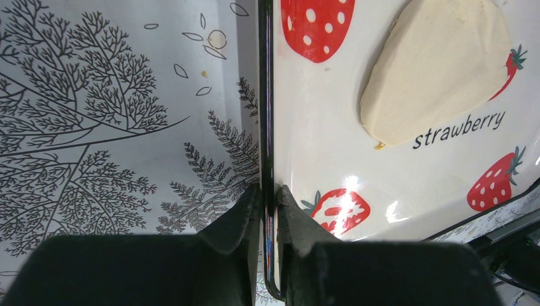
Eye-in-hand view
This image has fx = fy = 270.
how much to nudge the hand left or right for the dough
[inches] Reply in plain English.
=> I'd say 4.1 inches to the right.
Is the strawberry tray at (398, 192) less than 3 inches from where the fingers end? True or false?
=> False
how far forward must the claw go to be level with the dough
[inches] Reply in plain English.
=> Looks like 2.5 inches.
